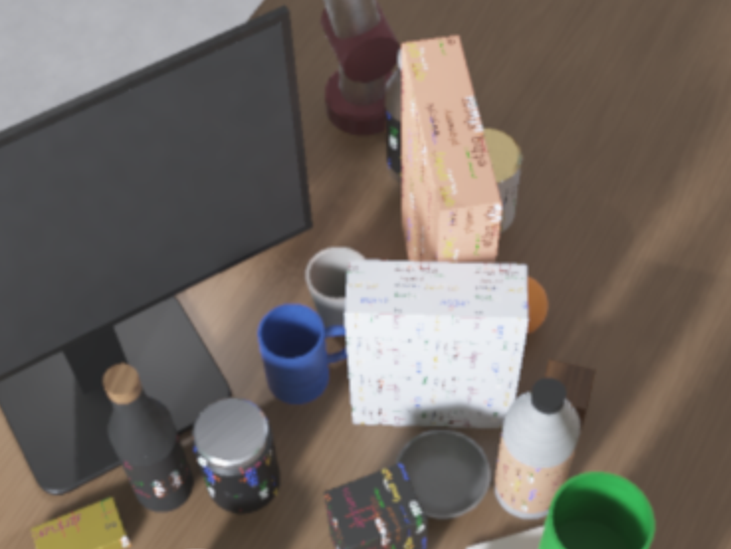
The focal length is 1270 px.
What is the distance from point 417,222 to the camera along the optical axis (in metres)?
1.29

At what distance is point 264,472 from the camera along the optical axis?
120.4 cm

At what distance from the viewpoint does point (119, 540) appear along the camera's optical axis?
1228 millimetres

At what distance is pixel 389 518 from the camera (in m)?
1.13

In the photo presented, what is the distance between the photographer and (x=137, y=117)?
3.411 feet

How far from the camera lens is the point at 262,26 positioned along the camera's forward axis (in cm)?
103.8

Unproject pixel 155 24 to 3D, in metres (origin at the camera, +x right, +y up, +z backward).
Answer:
(-0.406, 0.480, -2.469)

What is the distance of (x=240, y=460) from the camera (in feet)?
3.81

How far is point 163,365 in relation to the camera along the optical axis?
4.416 feet

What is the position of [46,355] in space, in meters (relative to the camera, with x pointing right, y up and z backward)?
(-0.309, -0.079, -1.223)

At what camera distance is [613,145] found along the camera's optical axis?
150.0 centimetres
